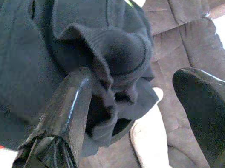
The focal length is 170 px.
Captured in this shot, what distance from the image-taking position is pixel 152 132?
0.73 metres

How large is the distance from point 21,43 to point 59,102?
46 millimetres

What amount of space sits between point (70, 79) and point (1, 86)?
0.04 metres

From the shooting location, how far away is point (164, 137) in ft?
2.49

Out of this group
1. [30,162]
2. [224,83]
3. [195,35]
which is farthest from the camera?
[195,35]

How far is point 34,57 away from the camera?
0.288 ft

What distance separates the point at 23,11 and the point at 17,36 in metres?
0.01

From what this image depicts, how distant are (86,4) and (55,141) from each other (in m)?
0.09

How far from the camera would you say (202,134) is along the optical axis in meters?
0.08

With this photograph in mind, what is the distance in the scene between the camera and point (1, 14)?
0.08 metres

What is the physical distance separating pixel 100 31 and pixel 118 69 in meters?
0.02

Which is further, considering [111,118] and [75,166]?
[111,118]

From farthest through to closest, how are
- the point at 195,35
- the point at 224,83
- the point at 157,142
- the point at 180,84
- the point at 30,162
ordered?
the point at 195,35 > the point at 157,142 > the point at 180,84 > the point at 224,83 > the point at 30,162

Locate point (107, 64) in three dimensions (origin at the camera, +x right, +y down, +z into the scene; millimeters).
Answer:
(-3, -11, 96)

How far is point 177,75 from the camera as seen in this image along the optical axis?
0.10 m

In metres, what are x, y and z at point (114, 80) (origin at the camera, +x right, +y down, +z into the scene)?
(0.001, -0.002, 0.100)

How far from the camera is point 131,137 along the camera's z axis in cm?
75.0

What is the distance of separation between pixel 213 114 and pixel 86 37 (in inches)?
2.57

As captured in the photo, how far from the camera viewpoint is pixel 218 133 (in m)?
0.07

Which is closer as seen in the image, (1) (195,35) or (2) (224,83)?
(2) (224,83)

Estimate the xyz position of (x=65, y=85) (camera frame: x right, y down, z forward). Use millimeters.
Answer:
(-19, 1, 70)

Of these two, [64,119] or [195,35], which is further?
[195,35]

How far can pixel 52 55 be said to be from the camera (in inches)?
3.64
